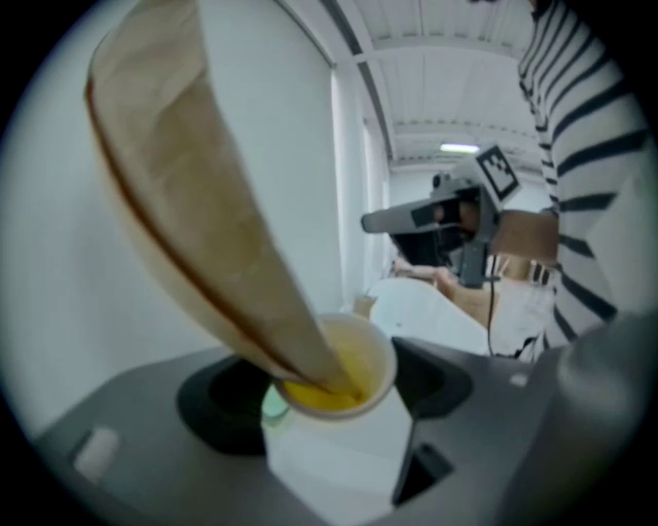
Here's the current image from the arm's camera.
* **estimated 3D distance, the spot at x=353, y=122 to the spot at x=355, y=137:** 12.5 cm
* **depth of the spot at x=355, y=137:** 90.0 cm
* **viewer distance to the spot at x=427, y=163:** 282.9 cm
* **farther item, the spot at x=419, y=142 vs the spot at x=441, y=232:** the spot at x=419, y=142
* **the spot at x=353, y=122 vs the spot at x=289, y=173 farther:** the spot at x=353, y=122
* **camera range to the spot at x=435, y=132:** 180.2 cm
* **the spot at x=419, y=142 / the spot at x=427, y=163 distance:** 65.5 cm
